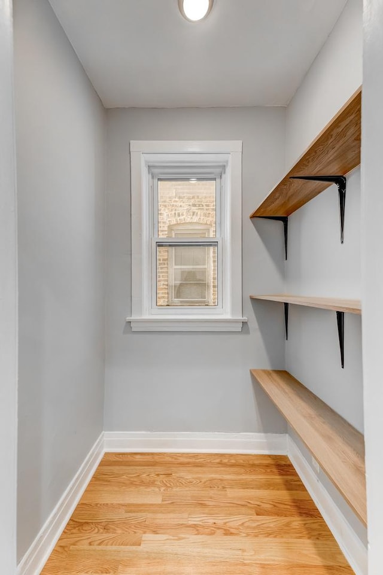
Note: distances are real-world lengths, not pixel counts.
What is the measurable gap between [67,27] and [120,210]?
3.33 feet

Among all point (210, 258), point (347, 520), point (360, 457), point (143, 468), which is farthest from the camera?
point (210, 258)

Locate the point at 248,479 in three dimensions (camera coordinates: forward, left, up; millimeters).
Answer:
(1906, -338, -1138)

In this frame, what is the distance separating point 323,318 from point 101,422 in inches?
63.5

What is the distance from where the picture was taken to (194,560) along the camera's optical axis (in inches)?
53.4

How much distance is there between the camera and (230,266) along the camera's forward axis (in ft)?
7.45

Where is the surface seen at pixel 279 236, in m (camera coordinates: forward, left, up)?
(2.28, -0.62, 0.36)

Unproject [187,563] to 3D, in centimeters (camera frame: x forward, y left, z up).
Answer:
(134, 2, -115)

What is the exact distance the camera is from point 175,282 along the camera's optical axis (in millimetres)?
2422

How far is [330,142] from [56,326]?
1356mm

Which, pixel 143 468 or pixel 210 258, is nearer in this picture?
pixel 143 468

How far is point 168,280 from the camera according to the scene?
242 cm

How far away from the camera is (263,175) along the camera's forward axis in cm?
226

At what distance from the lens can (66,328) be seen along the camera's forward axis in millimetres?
1595

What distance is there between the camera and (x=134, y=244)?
7.42 ft

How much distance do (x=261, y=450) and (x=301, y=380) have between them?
2.11 feet

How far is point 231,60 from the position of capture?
5.84ft

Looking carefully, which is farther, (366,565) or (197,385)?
(197,385)

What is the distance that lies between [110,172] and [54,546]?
6.97ft

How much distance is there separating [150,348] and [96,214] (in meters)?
0.98

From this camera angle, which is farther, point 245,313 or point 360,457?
point 245,313

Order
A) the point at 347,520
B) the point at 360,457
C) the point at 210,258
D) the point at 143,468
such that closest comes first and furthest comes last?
the point at 360,457, the point at 347,520, the point at 143,468, the point at 210,258

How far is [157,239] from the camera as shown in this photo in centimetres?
239
